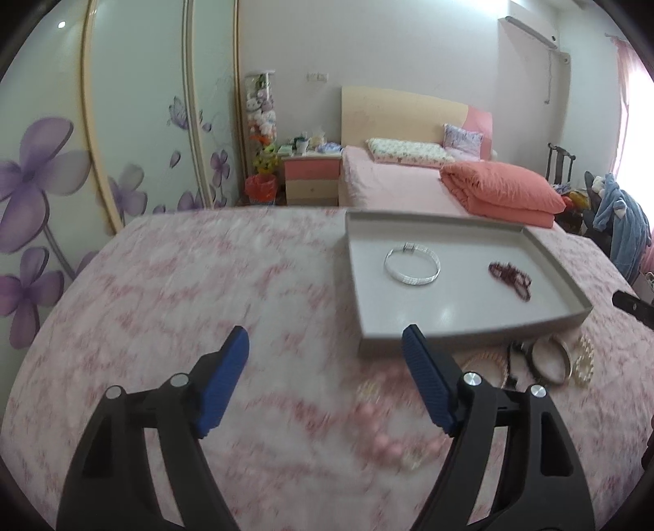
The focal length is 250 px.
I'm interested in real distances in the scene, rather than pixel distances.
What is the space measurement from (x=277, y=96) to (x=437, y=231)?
2072 mm

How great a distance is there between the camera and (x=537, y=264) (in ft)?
0.981

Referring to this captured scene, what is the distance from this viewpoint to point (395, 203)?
117.0 cm

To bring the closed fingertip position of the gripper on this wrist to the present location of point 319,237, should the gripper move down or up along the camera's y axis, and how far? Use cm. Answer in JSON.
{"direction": "up", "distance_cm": 7.5}

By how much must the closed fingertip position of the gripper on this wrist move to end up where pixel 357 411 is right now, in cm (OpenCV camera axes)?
(2.3, 7.2, 3.0)

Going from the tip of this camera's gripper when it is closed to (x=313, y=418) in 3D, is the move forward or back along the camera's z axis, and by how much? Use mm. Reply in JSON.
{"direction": "forward", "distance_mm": 27}

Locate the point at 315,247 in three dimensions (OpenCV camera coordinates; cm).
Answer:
(-1.4, -2.5, 32.7)

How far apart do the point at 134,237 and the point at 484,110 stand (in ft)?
9.026

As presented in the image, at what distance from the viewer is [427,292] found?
0.259 meters

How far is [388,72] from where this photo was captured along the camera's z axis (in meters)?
1.614

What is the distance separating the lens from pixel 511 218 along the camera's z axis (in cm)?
105.8

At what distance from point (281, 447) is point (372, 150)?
192.2 centimetres

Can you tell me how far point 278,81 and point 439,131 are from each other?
1.474 metres

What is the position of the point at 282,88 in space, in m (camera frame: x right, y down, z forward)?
(-0.368, -1.506, 1.719)

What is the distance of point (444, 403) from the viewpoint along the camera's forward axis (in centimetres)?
6.5

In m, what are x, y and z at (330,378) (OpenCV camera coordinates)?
(0.003, 0.089, 0.185)

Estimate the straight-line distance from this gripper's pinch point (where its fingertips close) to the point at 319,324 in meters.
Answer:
0.101

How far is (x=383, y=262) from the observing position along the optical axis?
0.987ft

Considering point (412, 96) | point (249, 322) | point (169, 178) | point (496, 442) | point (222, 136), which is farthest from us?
point (412, 96)

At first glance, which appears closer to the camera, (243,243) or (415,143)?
(243,243)

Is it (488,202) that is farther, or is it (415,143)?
(415,143)

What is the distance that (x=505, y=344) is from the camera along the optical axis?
196mm

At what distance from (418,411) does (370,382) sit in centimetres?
4.5

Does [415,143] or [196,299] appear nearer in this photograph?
[196,299]

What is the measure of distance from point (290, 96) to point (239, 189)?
94.0 cm

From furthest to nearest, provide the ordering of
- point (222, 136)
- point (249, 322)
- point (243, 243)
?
point (222, 136) > point (243, 243) > point (249, 322)

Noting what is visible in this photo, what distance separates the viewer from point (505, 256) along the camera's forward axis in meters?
0.316
